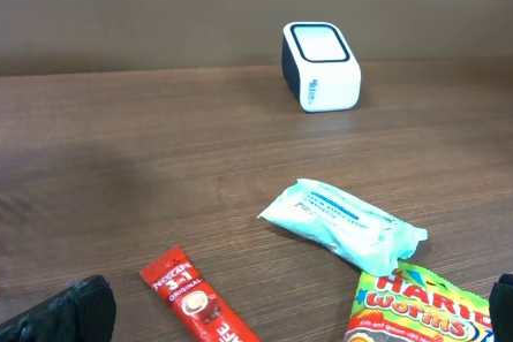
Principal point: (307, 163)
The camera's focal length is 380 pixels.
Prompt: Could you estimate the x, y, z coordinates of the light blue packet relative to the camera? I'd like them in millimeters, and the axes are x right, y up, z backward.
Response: (11, -42, -322)

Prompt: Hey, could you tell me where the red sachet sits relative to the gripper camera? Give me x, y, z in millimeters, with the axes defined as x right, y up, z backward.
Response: (-51, -114, -240)

